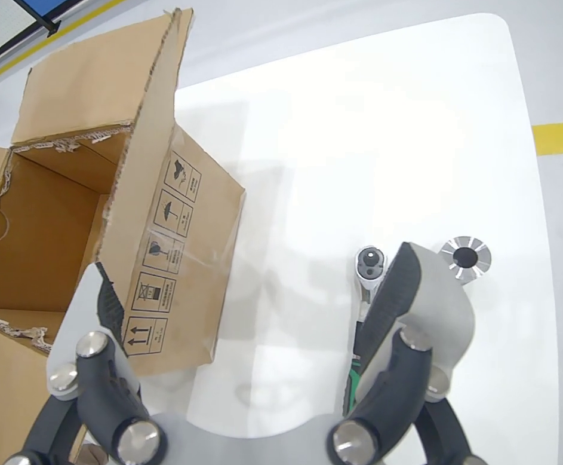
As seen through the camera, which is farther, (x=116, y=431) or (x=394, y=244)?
(x=394, y=244)

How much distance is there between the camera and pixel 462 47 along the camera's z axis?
1.138 feet

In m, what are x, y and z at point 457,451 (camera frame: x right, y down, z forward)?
(0.045, 0.056, 0.073)

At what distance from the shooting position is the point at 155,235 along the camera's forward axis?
24.9 cm

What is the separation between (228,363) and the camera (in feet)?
1.14

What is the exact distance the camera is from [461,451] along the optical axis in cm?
7.3

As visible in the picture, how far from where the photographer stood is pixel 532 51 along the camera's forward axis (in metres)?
0.92

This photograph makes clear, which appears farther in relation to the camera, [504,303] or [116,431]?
[504,303]

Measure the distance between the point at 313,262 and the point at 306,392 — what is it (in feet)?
0.46

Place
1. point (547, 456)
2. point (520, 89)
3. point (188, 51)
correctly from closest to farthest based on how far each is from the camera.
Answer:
1. point (547, 456)
2. point (520, 89)
3. point (188, 51)

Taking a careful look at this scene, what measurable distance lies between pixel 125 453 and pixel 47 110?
429 millimetres

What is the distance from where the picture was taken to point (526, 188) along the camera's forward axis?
289mm

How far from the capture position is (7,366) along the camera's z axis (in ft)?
0.81

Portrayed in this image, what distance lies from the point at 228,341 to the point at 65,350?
29.3cm

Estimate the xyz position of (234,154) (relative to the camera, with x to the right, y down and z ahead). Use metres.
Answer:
(-0.072, -0.109, 0.424)

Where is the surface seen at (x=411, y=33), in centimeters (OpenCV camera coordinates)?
(16.8, -25.6, 37.5)

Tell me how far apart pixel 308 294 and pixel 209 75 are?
1.28m

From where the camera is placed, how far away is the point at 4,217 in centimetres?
37.1

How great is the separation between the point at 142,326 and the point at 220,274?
0.413ft

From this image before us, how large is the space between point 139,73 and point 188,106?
0.701 feet

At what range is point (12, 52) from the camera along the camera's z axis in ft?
6.99

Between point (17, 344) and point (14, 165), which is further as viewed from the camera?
point (14, 165)

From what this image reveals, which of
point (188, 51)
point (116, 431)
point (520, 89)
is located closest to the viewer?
point (116, 431)
